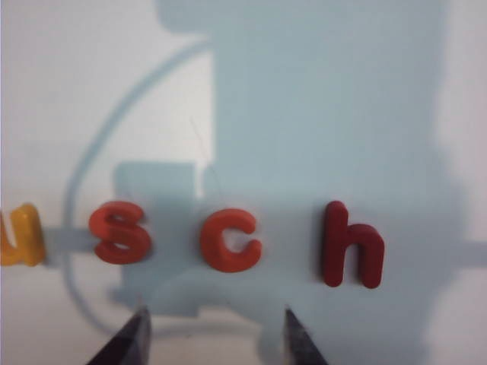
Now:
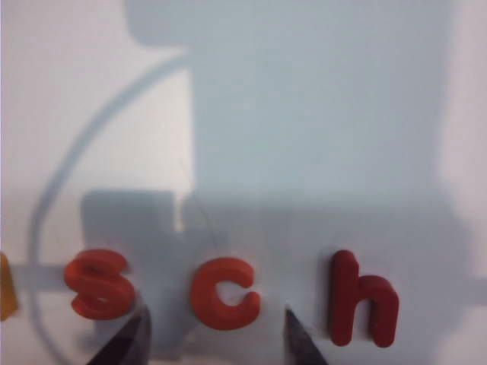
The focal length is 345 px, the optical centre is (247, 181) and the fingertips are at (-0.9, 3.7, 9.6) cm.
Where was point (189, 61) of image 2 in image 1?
[209, 45]
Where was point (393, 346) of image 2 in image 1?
[381, 288]
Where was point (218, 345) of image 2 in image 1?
[225, 288]
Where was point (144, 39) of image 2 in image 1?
[172, 27]
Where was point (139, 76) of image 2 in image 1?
[165, 57]
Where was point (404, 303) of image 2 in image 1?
[390, 247]
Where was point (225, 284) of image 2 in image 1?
[231, 231]
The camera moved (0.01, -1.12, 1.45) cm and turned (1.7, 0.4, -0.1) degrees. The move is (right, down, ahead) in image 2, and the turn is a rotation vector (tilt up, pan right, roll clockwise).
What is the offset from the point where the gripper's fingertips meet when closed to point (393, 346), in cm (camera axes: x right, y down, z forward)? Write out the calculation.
In image 1: (381, 288)
Lens distortion: small
Without the rotation = (381, 288) rotated by (-1.7, -0.4, 0.1) degrees = (379, 299)
Parallax in y = 299 - 346 = -47 px
Pixels from centre = 299 - 181 = 118 px
Depth = (focal length × move down - pixels from centre × move ahead) / parallax = (345 × (-1.12) - 118 × 1.45) / (-47) = (-386.4 - 171.1) / (-47) = -557.5 / (-47) = 11.9 cm
Right of the camera = (x - centre x) × depth / focal length = (393 - 247) × 11.9 / 345 = 5.0 cm
Down from the camera = (y - centre y) × depth / focal length = (346 - 181) × 11.9 / 345 = 5.7 cm
From the fingertips = (right, down, depth) - fingertips = (5.0, 5.7, 11.9) - (-0.9, 3.7, 9.6) = (5.9, 2.0, 2.3) cm
Between the fingers? no
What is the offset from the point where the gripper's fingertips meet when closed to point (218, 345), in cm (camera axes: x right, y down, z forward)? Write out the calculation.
In image 1: (225, 288)
Lens distortion: small
Without the rotation = (225, 288) rotated by (-1.7, -0.4, 0.1) degrees = (222, 299)
Parallax in y = 299 - 345 = -46 px
Pixels from centre = 299 - 181 = 118 px
Depth = (focal length × move down - pixels from centre × move ahead) / parallax = (345 × (-1.12) - 118 × 1.45) / (-46) = (-386.4 - 171.1) / (-46) = -557.5 / (-46) = 12.1 cm
Right of the camera = (x - centre x) × depth / focal length = (218 - 247) × 12.1 / 345 = -1.0 cm
Down from the camera = (y - centre y) × depth / focal length = (345 - 181) × 12.1 / 345 = 5.8 cm
From the fingertips = (right, down, depth) - fingertips = (-1.0, 5.8, 12.1) - (-0.9, 3.7, 9.6) = (-0.1, 2.1, 2.5) cm
Between the fingers? no
